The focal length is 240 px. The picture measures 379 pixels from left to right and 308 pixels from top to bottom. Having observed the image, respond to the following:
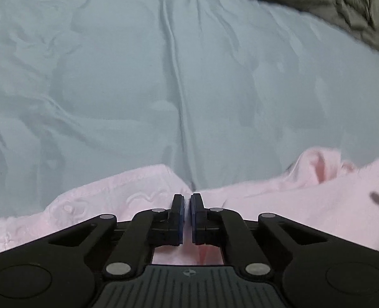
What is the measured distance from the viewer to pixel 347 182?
212mm

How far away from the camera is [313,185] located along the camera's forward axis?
20.3cm

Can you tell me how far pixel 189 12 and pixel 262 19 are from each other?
0.534 feet

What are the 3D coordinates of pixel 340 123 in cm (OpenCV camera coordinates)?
(24.4, -4.6, 32.7)

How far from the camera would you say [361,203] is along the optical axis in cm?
20.6

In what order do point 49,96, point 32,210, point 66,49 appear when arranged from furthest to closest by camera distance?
point 66,49
point 49,96
point 32,210

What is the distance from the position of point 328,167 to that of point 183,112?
16.1 cm

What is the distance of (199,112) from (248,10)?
29.6 centimetres

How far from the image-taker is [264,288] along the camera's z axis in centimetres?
5.5

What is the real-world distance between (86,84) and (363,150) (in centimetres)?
41.7

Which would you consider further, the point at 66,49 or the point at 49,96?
the point at 66,49

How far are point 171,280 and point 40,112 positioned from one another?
21.2 centimetres

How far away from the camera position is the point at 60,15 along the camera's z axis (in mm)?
259

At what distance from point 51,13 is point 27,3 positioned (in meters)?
0.068

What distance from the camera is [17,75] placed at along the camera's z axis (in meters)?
0.204

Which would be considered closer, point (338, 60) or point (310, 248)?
point (310, 248)

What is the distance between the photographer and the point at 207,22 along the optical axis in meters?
0.329

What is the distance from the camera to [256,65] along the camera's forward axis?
319 millimetres

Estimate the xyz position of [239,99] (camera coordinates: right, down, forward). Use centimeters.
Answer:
(6.0, -6.6, 27.7)

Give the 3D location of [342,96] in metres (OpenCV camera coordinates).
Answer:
(0.284, -0.103, 0.367)

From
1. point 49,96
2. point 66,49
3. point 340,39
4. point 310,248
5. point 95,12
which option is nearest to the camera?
point 310,248

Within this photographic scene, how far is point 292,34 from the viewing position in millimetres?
408

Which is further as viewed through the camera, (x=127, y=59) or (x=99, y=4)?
(x=99, y=4)
